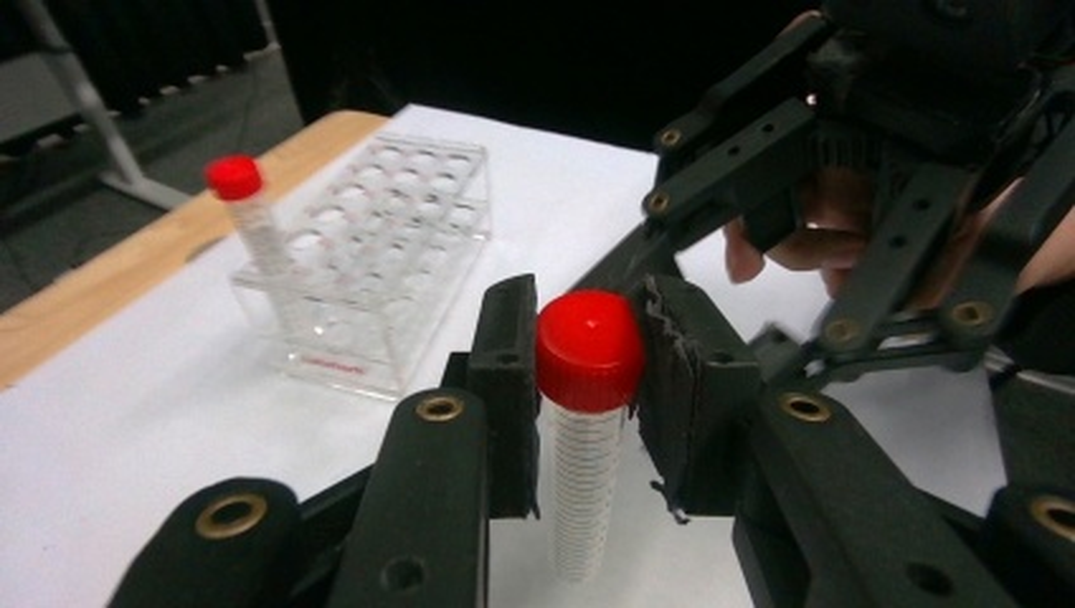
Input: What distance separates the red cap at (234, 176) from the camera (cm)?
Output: 23.0 cm
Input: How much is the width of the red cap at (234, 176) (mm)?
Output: 19 mm
